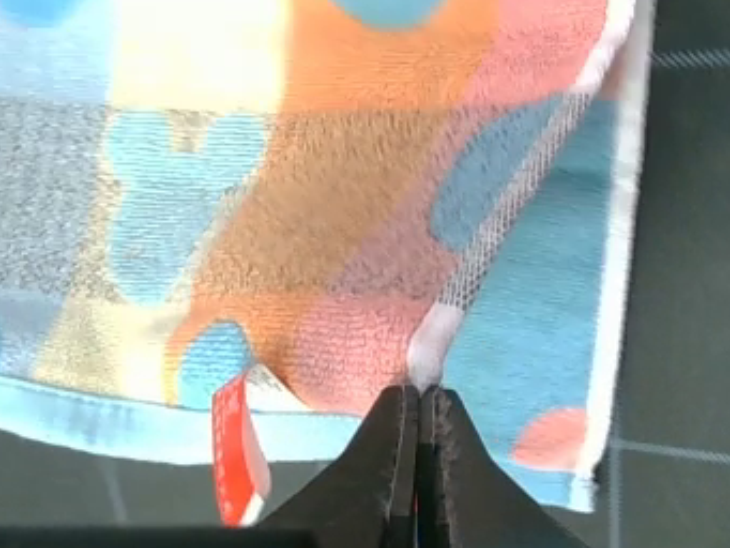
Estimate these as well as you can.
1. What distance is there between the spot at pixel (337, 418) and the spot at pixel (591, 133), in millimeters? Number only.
95
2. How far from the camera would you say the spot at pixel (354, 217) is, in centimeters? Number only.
21.0
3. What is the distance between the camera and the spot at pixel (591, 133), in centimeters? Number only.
20.7
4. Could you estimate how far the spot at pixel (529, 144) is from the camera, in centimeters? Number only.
19.7
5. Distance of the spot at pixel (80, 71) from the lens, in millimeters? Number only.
270
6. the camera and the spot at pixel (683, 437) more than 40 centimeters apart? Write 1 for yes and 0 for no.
0
